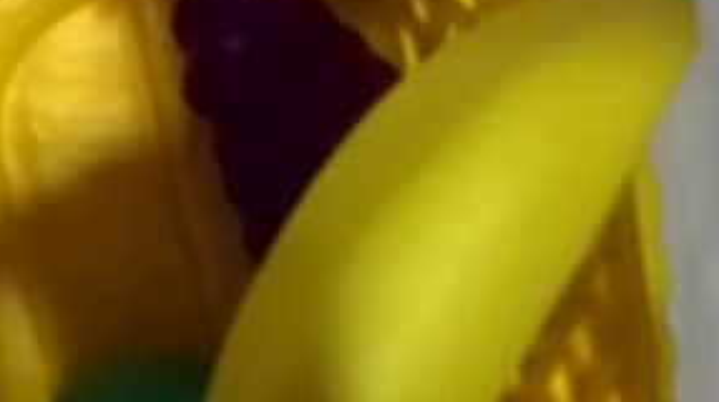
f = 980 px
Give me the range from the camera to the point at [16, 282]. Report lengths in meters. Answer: 0.252 m
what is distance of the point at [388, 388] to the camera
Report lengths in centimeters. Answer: 9.5 cm
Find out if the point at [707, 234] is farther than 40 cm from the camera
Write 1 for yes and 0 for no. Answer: 0
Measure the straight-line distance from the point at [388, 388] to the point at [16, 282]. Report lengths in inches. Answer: 7.2 in
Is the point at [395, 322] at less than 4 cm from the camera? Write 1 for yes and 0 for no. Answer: 0
